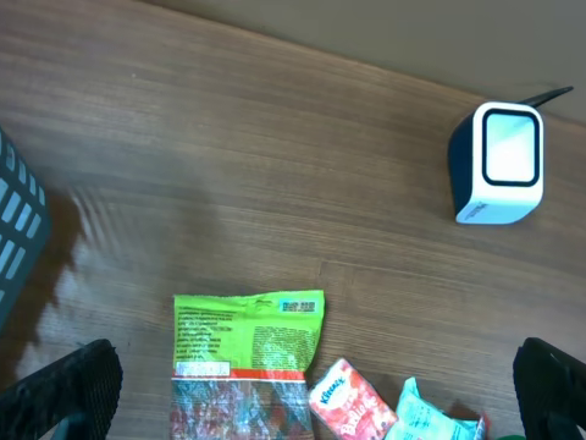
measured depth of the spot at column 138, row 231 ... 416 millimetres
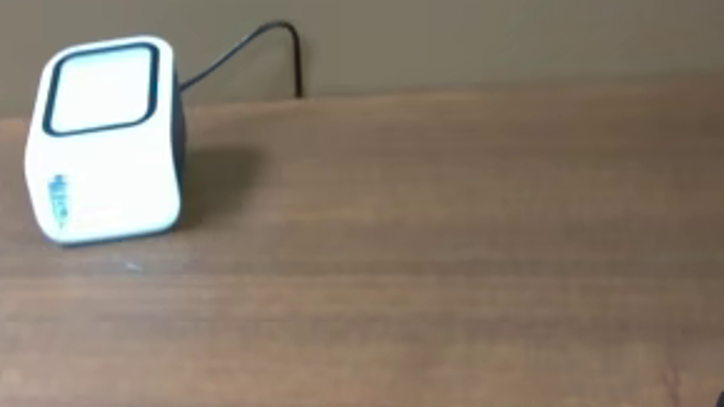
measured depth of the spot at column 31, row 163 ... 469 millimetres
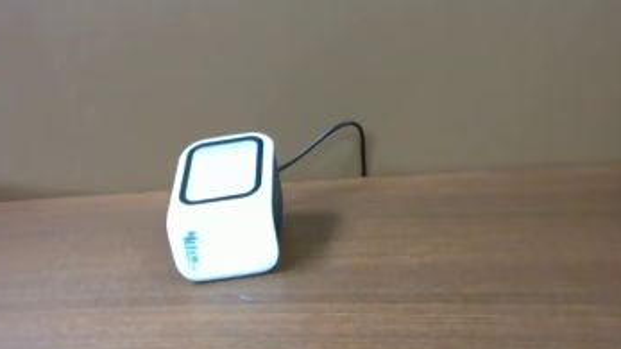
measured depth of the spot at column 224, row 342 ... 421 millimetres
